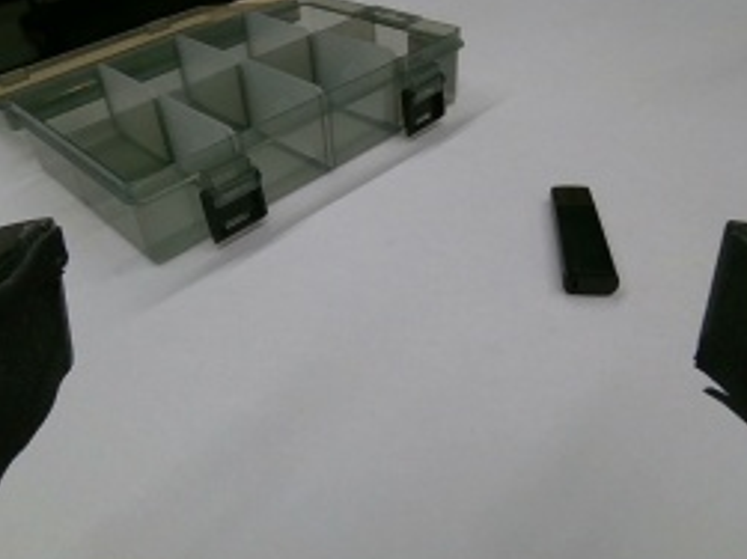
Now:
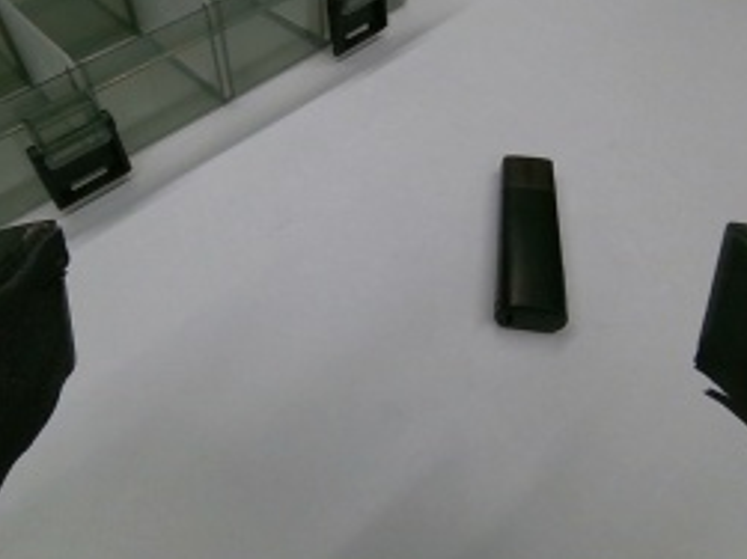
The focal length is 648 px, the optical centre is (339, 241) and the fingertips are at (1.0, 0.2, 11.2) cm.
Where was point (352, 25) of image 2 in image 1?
[420, 113]
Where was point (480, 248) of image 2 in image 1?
[543, 247]
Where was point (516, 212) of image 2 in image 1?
[568, 219]
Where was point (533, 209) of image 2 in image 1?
[582, 216]
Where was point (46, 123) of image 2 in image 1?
[216, 172]
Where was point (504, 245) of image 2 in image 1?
[563, 241]
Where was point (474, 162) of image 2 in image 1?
[528, 196]
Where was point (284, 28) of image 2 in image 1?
[362, 122]
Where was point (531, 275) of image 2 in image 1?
[589, 253]
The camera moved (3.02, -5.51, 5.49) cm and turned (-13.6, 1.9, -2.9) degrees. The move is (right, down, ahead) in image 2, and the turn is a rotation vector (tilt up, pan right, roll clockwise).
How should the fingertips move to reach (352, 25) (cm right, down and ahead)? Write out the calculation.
Match in image 1: (420, 113)
Lens distortion: small
With the camera's turn undone = (420, 113) rotated by (13.6, -1.9, 2.9) degrees = (415, -53)
Disparity in y = -53 - 25 = -78 px
Pixels from centre = -53 - 241 = -294 px
Depth = (focal length × move down - pixels from centre × move ahead) / disparity = (648 × (-5.51) - (-294) × 5.49) / (-78) = (-3570.48 - (-1614.06)) / (-78) = -1956.42 / (-78) = 25.1 cm
Right of the camera = (x - centre x) × depth / focal length = (352 - 339) × 25.1 / 648 = 0.5 cm
Down from the camera = (y - centre y) × depth / focal length = (25 - 241) × 25.1 / 648 = -8.4 cm
From the fingertips = (right, down, depth) - fingertips = (0.5, -8.4, 25.1) - (1.0, 0.2, 11.2) = (-0.5, -8.6, 13.9) cm
Is that point where the fingertips would close? no
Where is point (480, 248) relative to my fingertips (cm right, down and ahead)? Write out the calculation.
Match in image 1: (543, 247)
Lens distortion: small
With the camera's turn undone = (543, 247) rotated by (13.6, -1.9, 2.9) degrees = (528, 101)
Disparity in y = 101 - 248 = -147 px
Pixels from centre = 101 - 241 = -140 px
Depth = (focal length × move down - pixels from centre × move ahead) / disparity = (648 × (-5.51) - (-140) × 5.49) / (-147) = (-3570.48 - (-768.6)) / (-147) = -2801.88 / (-147) = 19.1 cm
Right of the camera = (x - centre x) × depth / focal length = (480 - 339) × 19.1 / 648 = 4.2 cm
Down from the camera = (y - centre y) × depth / focal length = (248 - 241) × 19.1 / 648 = 0.2 cm
From the fingertips = (right, down, depth) - fingertips = (4.2, 0.2, 19.1) - (1.0, 0.2, 11.2) = (3.2, 0.0, 7.9) cm
Is that point where the fingertips would close? no
